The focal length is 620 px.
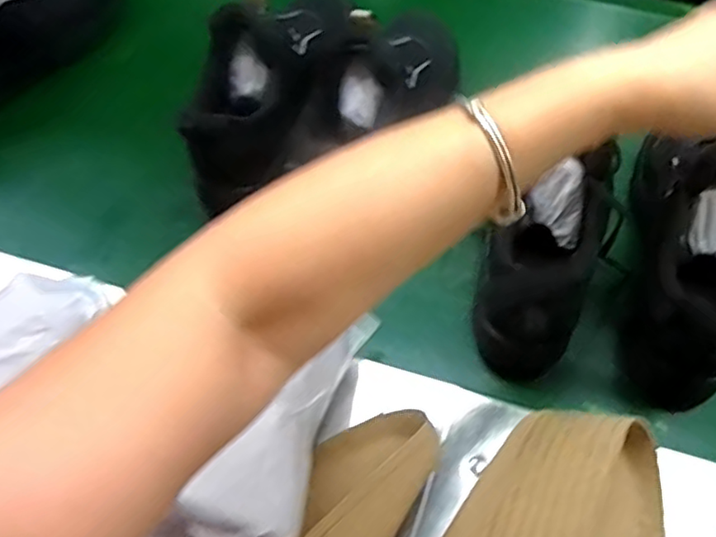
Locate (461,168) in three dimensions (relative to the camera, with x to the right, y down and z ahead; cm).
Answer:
(4.7, -4.4, 27.5)

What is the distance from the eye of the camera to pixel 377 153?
11.03 inches

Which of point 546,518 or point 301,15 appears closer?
point 546,518

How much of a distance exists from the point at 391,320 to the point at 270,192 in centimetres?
31.4

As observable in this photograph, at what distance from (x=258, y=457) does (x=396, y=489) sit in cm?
9.2

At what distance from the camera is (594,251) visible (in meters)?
0.480

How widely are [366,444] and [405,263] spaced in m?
0.224

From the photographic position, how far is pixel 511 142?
285 mm

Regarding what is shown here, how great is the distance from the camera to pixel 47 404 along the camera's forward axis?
0.713ft

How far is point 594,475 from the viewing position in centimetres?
35.1

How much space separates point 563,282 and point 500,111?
0.650 feet

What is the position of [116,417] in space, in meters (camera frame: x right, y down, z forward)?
(-0.079, 0.050, 0.220)

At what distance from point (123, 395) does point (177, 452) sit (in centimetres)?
3.3

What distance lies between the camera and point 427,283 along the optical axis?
1.938 ft

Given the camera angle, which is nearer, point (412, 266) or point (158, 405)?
point (158, 405)

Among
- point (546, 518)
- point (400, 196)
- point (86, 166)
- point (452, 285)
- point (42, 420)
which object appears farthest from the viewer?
point (86, 166)

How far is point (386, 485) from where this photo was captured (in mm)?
400

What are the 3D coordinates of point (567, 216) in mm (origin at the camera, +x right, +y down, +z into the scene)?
(177, -43, 507)

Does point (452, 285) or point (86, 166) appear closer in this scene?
point (452, 285)

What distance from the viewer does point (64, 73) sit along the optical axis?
0.776 metres

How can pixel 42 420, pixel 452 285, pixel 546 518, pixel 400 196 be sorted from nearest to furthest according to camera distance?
1. pixel 42 420
2. pixel 400 196
3. pixel 546 518
4. pixel 452 285

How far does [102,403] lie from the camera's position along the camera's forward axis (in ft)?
0.724

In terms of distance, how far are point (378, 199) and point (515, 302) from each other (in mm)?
219
